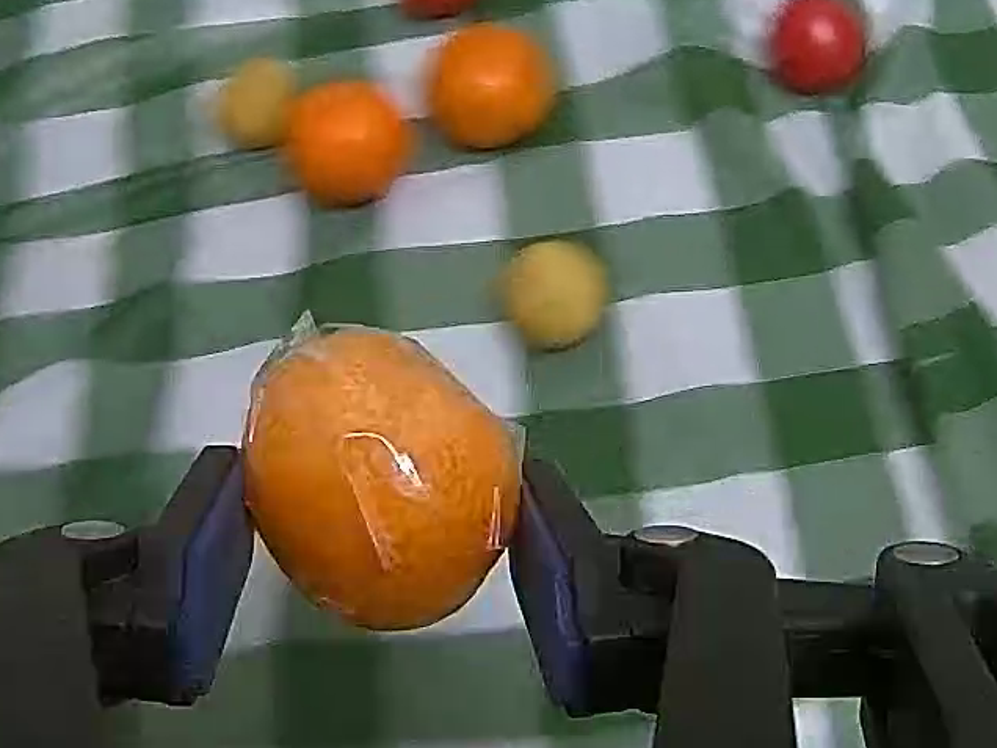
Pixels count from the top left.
<question>gripper aperture needed for the yellow fruit at pixel x=552, y=290 (inches)?</question>
<answer>1.1 inches</answer>
<question>From the camera, how far is the yellow fruit at pixel x=552, y=290 (inches)?</question>
<answer>11.6 inches</answer>
